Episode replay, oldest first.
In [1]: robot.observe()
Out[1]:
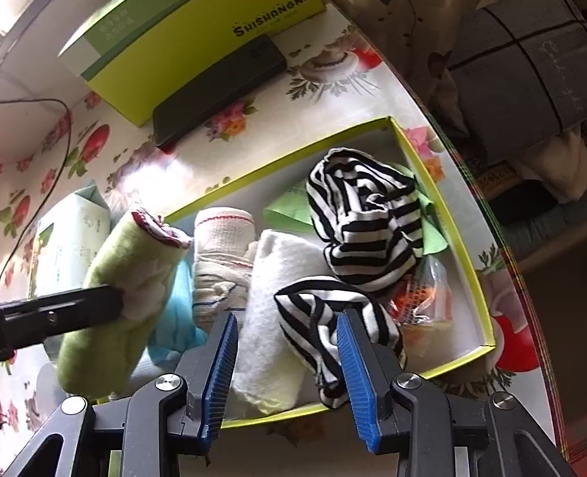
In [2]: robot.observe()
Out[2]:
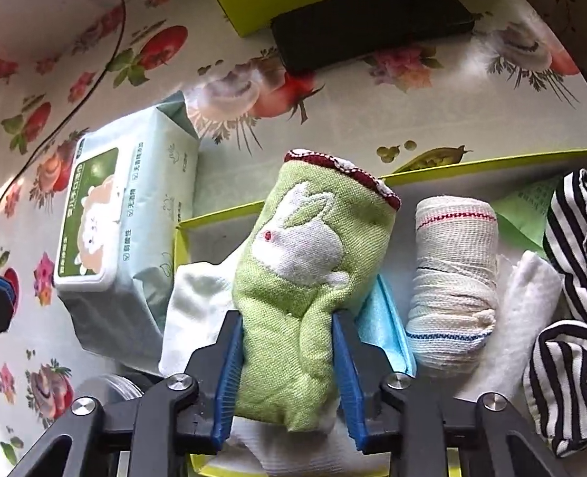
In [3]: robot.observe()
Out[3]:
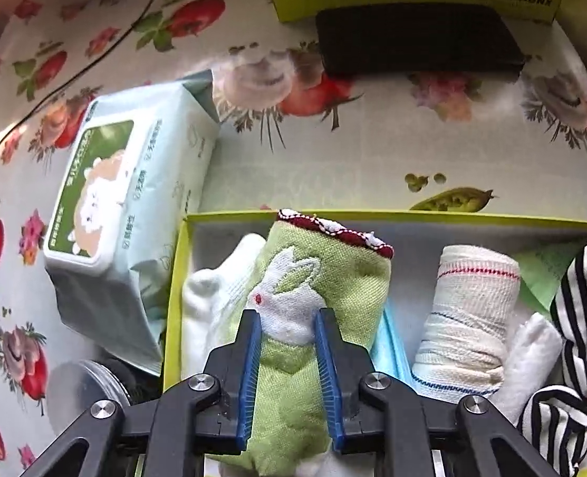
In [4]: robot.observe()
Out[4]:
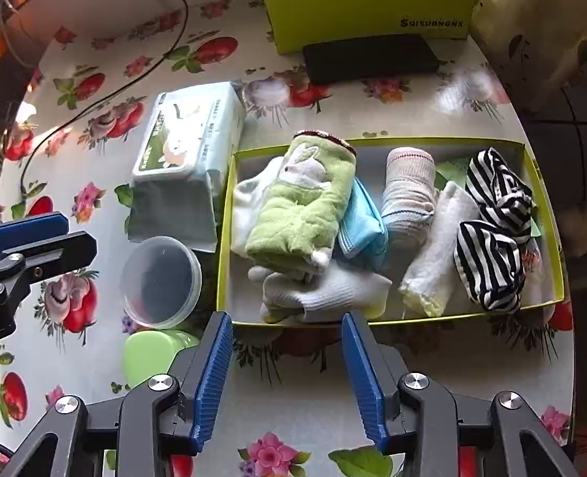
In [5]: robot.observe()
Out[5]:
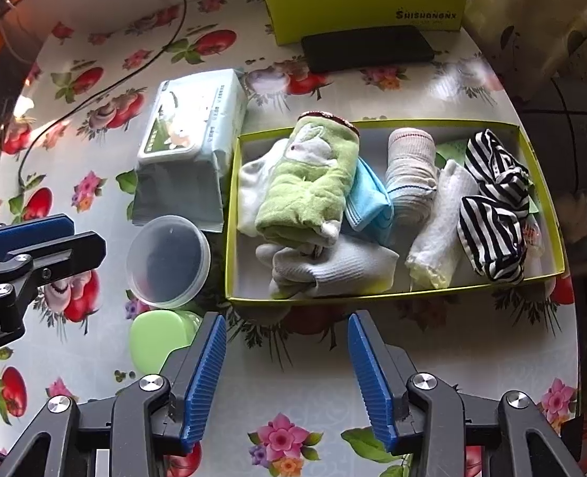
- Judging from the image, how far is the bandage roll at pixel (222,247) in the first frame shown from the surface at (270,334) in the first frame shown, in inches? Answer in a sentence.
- That's roughly 2.3 in.
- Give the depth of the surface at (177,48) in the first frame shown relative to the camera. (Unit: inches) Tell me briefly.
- Approximately 11.5 in.
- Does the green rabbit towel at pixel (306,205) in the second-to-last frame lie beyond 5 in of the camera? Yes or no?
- yes
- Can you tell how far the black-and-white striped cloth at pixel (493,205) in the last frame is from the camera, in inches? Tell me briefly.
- About 8.6 in from the camera.
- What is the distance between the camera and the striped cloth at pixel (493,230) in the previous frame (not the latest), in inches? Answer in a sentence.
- The camera is 8.3 in from the striped cloth at pixel (493,230) in the previous frame (not the latest).
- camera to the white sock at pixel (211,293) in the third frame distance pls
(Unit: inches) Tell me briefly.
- Looks like 6.1 in.
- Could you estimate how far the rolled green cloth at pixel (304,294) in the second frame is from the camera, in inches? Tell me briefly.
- Roughly 4.6 in from the viewpoint.
